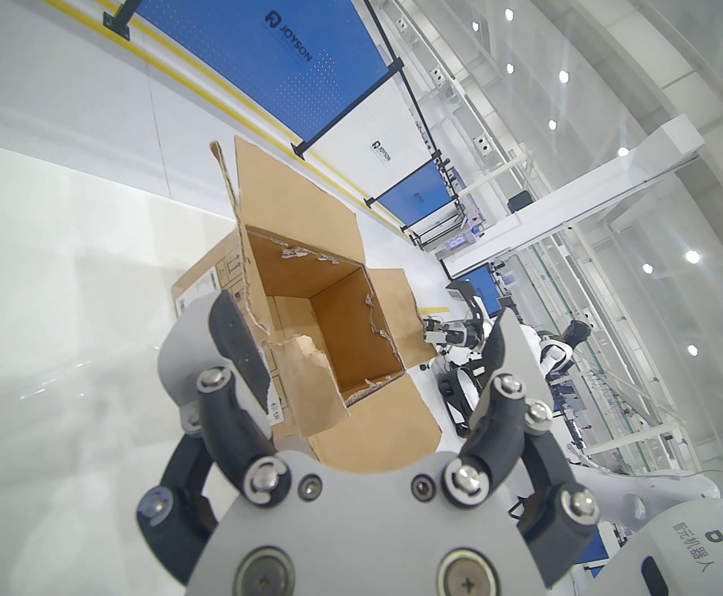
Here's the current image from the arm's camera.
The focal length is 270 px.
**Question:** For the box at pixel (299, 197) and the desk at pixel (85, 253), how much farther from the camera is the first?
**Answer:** Roughly 0.12 m.

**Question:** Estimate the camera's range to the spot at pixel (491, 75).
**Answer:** Roughly 6.77 m.

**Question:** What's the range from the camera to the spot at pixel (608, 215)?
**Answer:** Roughly 6.80 m.

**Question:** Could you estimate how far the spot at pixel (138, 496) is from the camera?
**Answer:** Roughly 0.25 m.

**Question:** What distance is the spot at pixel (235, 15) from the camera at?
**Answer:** Roughly 1.45 m.

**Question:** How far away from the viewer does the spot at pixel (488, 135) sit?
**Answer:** Roughly 6.61 m.

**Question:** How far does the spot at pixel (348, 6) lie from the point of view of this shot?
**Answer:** Roughly 1.59 m.

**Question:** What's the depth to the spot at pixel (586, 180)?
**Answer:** Roughly 5.45 m.

